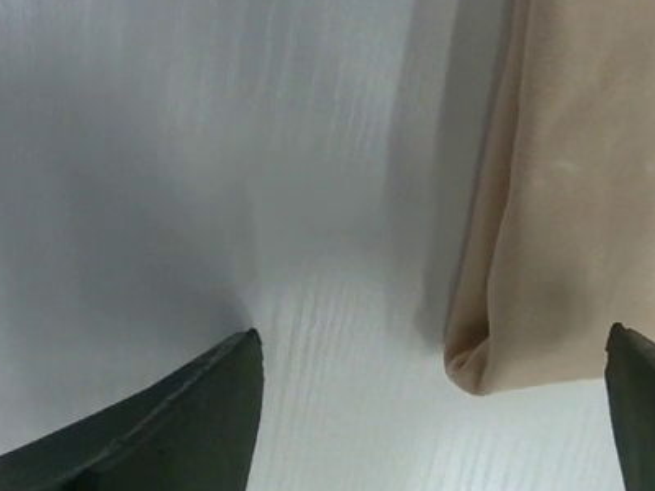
The distance from the camera to the point at (287,79) is 5 inches.
Seen from the camera, the point at (185,269) lies at a depth of 6 inches.
The image puts the point at (308,108) at a depth of 5 inches.
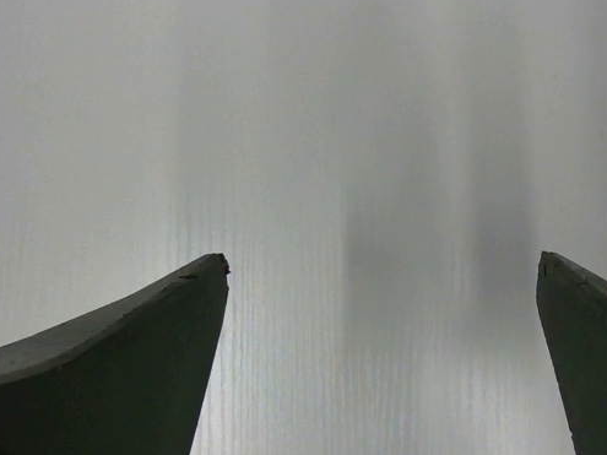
The distance from the camera to the point at (599,130) is 8 inches.
Seen from the camera, the point at (513,156) lies at a depth of 8 inches.
The image puts the point at (280,228) at a depth of 9 inches.
